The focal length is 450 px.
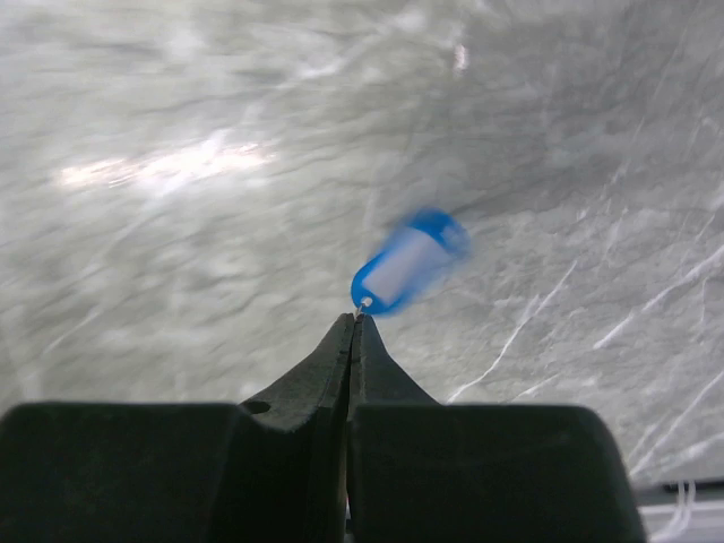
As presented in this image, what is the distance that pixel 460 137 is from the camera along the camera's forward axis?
0.518ft

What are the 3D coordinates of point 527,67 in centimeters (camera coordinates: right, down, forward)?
(5.2, -6.6, 14.5)

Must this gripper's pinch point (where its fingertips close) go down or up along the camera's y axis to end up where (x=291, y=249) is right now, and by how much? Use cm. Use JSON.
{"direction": "up", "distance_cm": 2.7}

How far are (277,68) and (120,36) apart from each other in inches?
1.91

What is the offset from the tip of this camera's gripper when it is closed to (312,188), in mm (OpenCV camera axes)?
(-16, -49, 18)

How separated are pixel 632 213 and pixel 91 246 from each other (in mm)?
220

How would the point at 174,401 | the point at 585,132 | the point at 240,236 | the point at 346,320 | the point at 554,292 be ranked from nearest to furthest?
the point at 346,320 < the point at 585,132 < the point at 240,236 < the point at 554,292 < the point at 174,401

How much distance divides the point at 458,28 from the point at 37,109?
0.464 feet

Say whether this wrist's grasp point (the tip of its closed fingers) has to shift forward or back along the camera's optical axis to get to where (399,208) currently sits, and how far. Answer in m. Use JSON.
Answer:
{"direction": "forward", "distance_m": 0.024}

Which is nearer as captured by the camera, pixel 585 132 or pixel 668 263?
pixel 585 132

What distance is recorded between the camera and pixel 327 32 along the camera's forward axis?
0.137 m

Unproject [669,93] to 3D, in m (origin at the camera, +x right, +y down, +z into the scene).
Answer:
(0.102, -0.060, 0.150)

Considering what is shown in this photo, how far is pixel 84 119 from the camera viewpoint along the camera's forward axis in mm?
150

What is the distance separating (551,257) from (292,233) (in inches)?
4.30

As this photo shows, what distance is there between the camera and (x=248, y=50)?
0.140 m

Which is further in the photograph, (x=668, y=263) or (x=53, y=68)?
(x=668, y=263)

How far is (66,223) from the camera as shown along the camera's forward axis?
6.83 inches

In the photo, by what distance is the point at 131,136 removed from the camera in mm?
154

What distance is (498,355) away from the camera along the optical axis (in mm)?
223

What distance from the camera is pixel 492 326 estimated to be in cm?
21.1

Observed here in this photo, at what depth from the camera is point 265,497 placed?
4.3cm

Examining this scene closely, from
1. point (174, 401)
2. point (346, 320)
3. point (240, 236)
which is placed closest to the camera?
point (346, 320)

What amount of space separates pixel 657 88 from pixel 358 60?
102mm

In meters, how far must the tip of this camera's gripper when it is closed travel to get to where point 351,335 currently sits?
0.028

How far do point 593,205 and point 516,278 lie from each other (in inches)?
1.69

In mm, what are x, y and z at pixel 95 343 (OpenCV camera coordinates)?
(-131, 35, 211)
